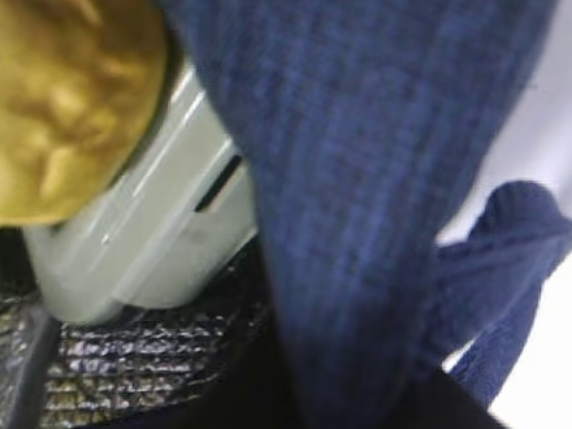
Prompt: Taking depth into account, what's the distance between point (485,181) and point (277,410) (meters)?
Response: 0.168 m

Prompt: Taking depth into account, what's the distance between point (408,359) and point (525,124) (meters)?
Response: 0.156 m

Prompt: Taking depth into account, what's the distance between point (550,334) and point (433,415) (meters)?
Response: 0.177 m

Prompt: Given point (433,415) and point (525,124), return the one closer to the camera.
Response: point (433,415)

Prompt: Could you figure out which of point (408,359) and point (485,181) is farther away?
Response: point (485,181)

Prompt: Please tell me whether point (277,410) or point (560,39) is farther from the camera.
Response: point (560,39)

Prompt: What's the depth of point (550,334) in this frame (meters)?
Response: 0.229 m

